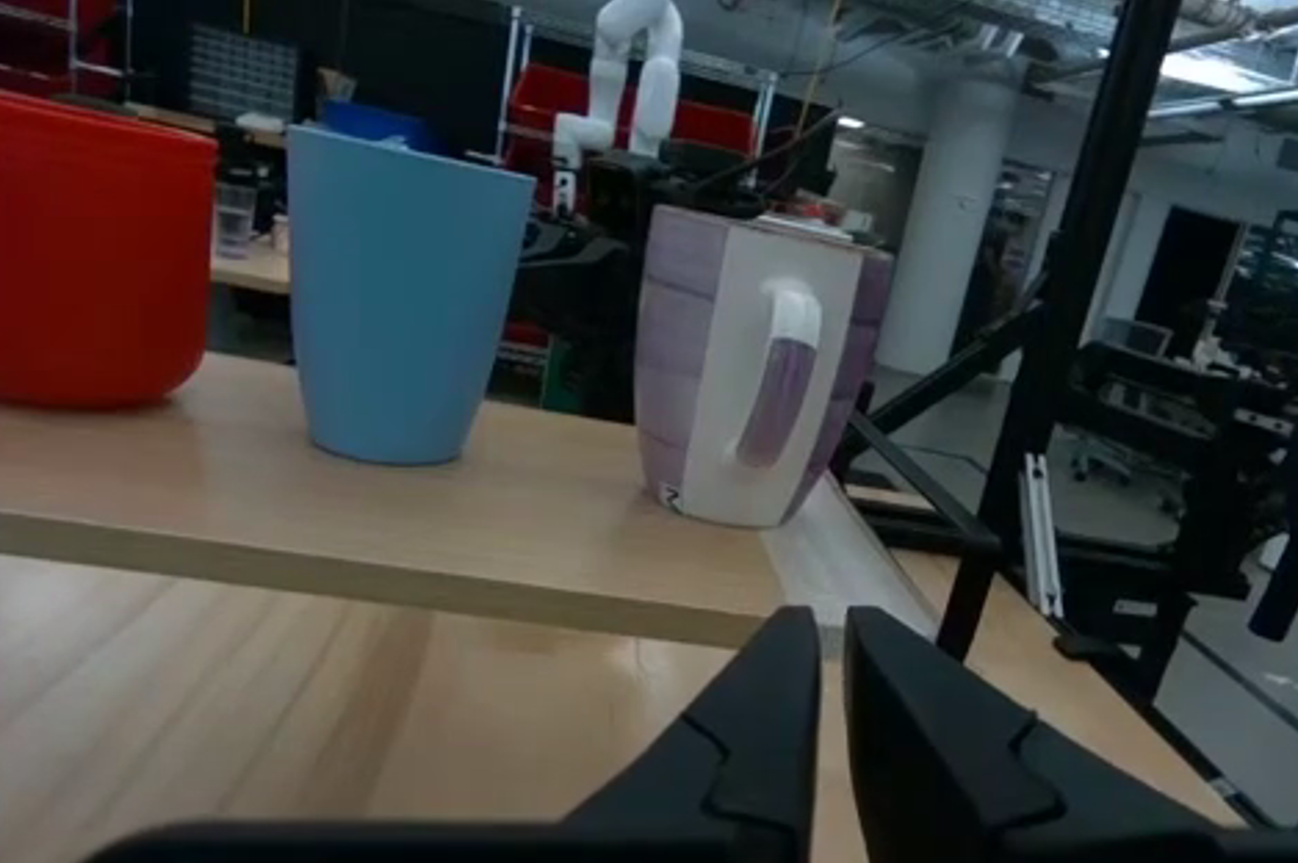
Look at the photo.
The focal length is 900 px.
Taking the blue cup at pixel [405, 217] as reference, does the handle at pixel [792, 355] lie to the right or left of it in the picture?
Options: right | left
right
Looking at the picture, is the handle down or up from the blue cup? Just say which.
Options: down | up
down
